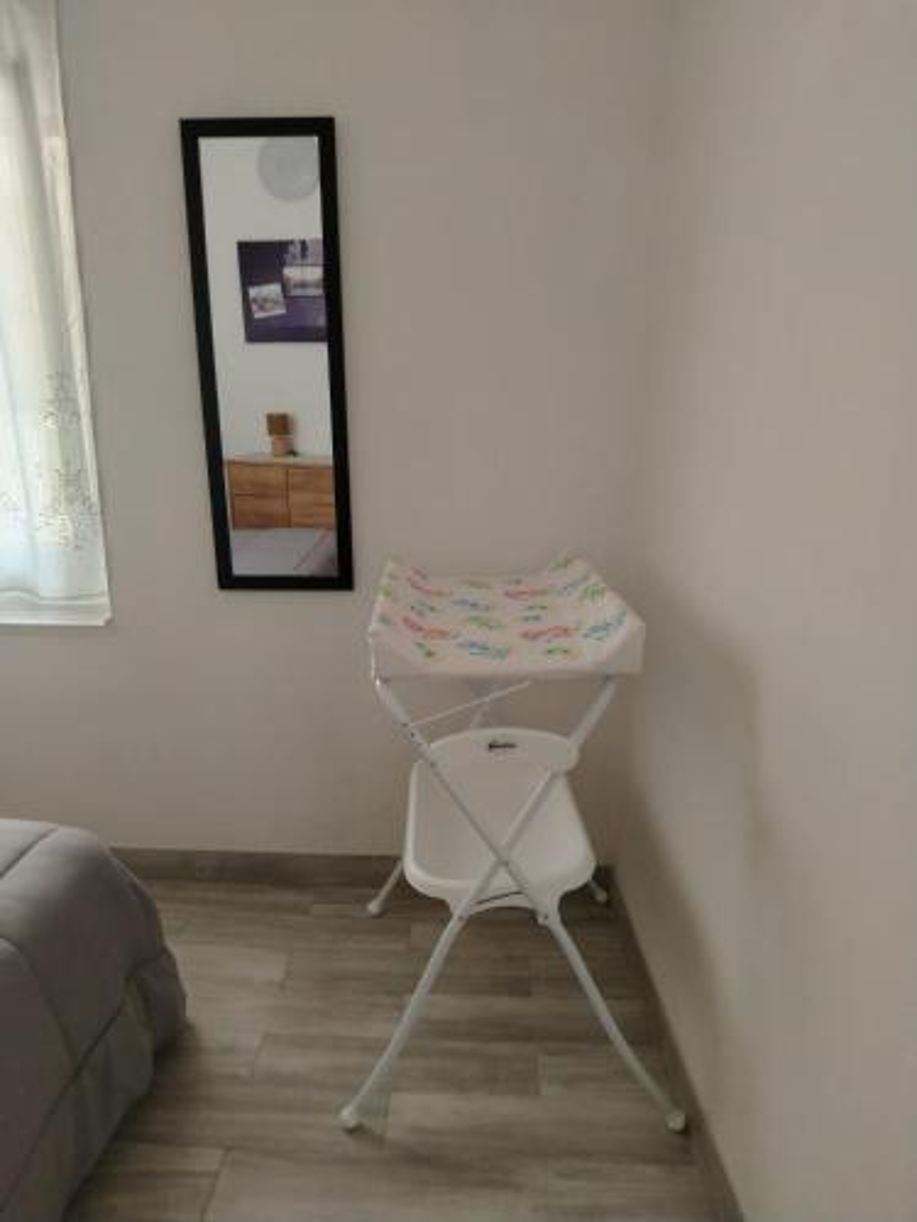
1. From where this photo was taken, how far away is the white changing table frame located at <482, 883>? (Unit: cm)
180.3 cm
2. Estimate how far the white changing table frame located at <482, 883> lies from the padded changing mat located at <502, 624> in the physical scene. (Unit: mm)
507 mm
